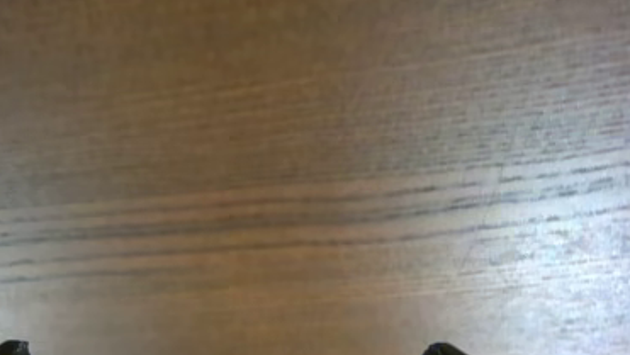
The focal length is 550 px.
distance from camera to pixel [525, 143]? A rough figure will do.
The depth is 0.20 m.
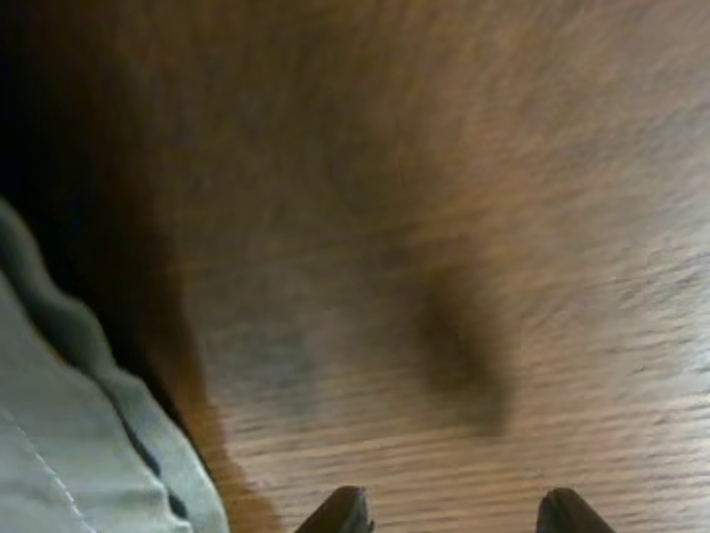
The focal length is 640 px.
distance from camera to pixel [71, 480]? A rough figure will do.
The depth is 0.13 m.
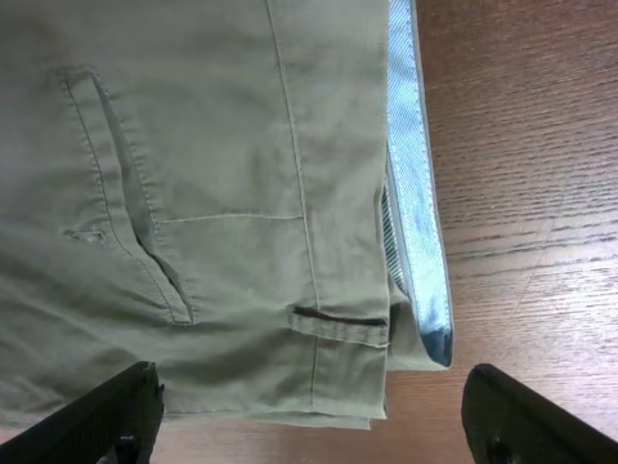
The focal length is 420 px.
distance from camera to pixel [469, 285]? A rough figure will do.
The depth is 0.21 m.
